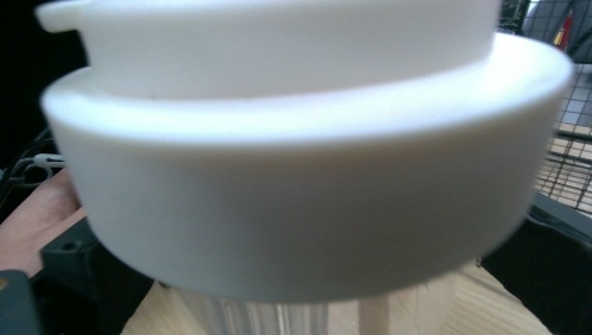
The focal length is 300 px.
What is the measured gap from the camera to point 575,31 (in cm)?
256.7

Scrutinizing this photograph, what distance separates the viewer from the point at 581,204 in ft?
0.880

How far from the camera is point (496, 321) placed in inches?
7.08

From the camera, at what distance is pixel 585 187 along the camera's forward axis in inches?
11.30

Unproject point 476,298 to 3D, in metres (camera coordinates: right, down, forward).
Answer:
(0.117, 0.084, 0.194)

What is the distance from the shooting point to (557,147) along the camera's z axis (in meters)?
0.360

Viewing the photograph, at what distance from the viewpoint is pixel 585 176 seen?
0.305 metres

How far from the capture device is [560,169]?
31.9 centimetres

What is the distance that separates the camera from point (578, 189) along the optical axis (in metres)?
0.286

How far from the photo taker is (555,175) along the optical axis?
1.021 ft
